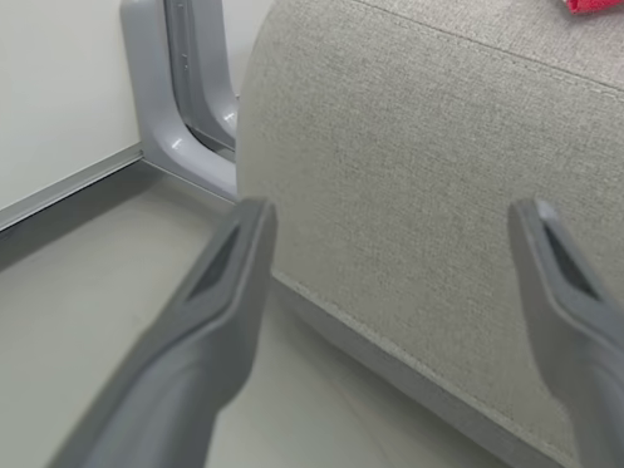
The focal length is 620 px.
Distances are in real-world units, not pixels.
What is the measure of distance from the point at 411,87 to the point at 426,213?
0.071 meters

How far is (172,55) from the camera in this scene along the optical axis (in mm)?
663

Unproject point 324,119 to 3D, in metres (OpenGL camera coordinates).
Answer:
(0.008, 0.068, -0.364)

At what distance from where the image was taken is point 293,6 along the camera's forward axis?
1.245 feet

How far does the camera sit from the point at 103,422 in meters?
0.073

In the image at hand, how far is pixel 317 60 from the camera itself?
0.360 meters

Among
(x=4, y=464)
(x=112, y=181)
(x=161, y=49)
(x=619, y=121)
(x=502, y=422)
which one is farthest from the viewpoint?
(x=112, y=181)

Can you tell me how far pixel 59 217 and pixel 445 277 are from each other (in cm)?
50.0

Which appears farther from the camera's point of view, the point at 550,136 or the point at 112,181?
the point at 112,181

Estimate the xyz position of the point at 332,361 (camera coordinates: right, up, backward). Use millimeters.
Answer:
(21, -113, -560)

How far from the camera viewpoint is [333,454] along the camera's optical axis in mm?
495

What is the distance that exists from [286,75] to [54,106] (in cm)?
29.2

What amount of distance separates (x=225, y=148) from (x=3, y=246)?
24.4cm

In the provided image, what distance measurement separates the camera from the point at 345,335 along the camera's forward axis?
18.33 inches

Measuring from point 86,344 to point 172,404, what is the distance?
1.774 feet

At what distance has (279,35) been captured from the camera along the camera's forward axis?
1.265 ft

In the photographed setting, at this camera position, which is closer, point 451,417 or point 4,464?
point 451,417

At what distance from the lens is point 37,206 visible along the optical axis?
61.8 cm

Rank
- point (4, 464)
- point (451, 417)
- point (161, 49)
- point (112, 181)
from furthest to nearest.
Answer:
point (112, 181)
point (161, 49)
point (4, 464)
point (451, 417)

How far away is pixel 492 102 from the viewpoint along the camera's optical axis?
0.952 feet

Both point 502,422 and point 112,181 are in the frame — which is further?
point 112,181

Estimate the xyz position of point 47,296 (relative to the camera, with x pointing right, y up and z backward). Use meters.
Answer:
(-0.243, -0.056, -0.622)

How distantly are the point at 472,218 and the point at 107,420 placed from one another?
10.42 inches
